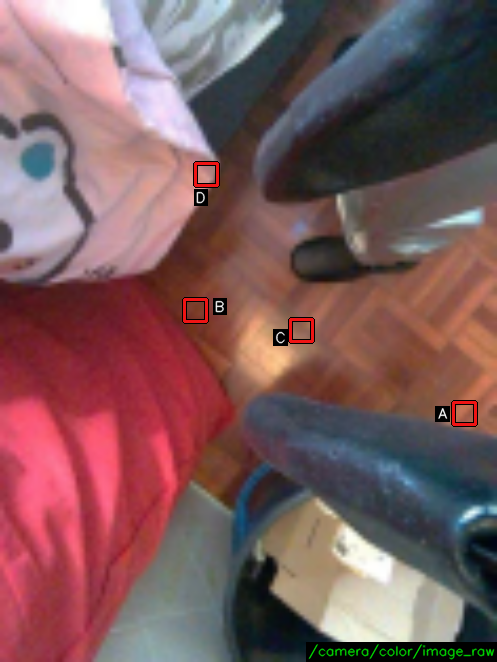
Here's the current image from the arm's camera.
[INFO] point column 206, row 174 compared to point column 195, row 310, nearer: Point column 206, row 174.
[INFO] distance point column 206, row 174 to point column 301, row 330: 35cm.
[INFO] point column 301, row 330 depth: 66cm.
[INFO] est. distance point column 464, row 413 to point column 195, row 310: 46cm.
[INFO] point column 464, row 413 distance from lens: 66cm.
